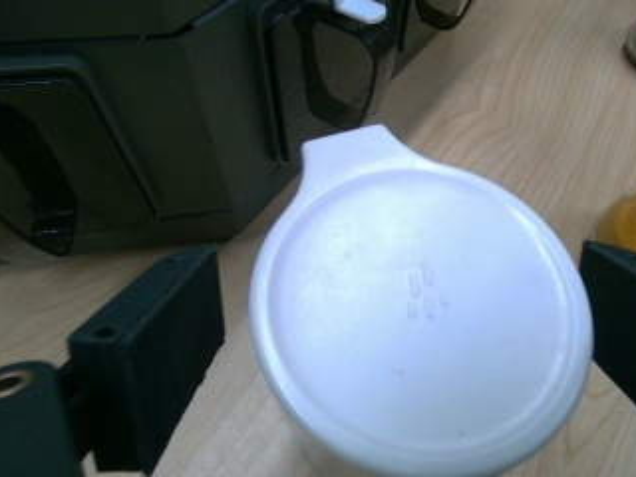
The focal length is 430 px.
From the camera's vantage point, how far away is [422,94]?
366 millimetres

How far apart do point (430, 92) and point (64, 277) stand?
1.005 feet

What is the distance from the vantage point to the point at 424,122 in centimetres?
34.7

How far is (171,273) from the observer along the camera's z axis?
0.084 metres

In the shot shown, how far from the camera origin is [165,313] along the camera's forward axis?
0.245 ft

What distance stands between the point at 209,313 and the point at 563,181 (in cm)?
31.2

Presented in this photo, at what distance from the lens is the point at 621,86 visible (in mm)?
381

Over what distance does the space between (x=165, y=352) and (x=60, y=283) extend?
0.742 feet

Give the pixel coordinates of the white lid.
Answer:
(418, 318)

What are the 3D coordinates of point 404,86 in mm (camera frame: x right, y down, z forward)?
(76, -133, 372)

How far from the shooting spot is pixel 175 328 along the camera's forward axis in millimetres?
78

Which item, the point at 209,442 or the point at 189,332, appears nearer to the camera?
the point at 189,332

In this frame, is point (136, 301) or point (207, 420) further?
point (207, 420)

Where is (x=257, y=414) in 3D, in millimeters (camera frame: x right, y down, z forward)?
(-30, 89, 221)

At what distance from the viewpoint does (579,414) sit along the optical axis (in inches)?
8.65

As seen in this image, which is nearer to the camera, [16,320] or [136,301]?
[136,301]

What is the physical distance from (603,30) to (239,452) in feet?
1.718

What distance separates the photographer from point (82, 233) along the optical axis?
0.825 ft
